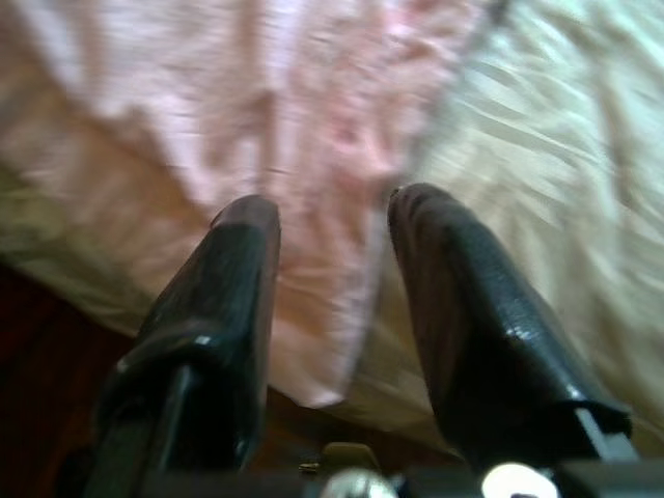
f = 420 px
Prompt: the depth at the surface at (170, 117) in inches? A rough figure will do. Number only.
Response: 8

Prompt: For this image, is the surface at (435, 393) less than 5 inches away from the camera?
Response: yes

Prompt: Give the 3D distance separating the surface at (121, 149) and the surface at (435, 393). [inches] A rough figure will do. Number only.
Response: 7

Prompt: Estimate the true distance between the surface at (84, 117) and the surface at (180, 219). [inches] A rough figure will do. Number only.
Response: 3

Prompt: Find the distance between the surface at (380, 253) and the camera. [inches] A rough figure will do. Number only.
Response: 7

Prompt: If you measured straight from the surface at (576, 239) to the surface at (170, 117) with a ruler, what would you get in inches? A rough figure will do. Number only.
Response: 8

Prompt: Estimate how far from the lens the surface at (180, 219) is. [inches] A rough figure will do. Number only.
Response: 8

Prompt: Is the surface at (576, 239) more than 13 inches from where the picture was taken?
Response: no

